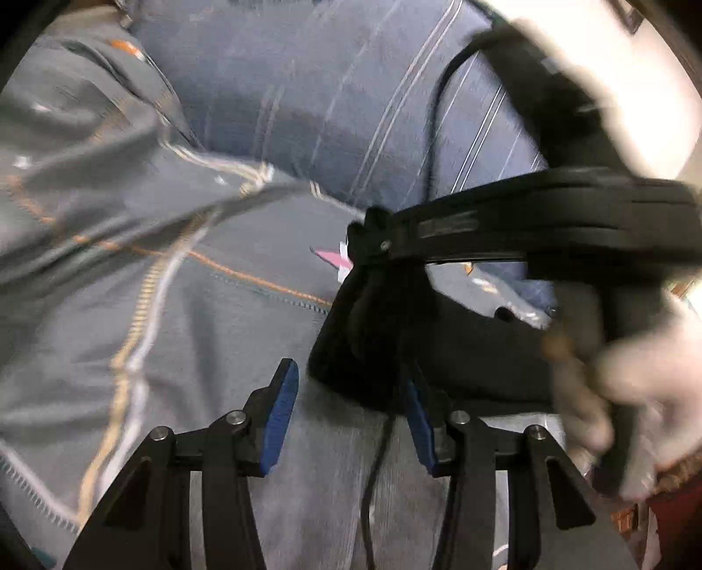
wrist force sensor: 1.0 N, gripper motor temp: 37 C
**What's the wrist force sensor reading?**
1.0 N

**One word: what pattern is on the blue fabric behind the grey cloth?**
Striped

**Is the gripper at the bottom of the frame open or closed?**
It's open, with a gap between its two jaws.

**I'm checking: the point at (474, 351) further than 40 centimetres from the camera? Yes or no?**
No

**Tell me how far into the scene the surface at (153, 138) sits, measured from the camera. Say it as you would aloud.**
Twenty centimetres

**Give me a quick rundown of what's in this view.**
Grey fabric with orange, yellow and white lines covers most of the view, with blue fabric behind it. A black device with a cable is on the right, next to a blurry hand, and there's a dark item lying on the fabric. The gripper's black jaws with blue pads stick up from the bottom edge.

